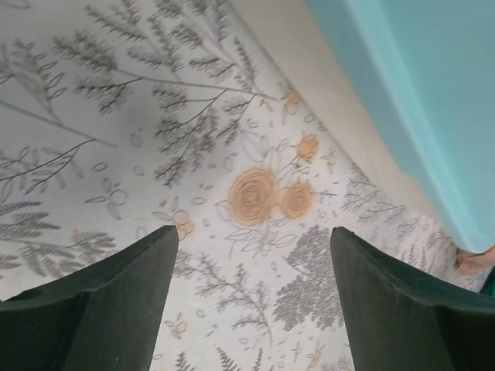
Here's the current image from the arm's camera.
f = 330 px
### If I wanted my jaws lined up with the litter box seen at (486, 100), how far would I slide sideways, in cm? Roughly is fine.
8 cm to the right

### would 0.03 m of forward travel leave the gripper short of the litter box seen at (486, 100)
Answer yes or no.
no

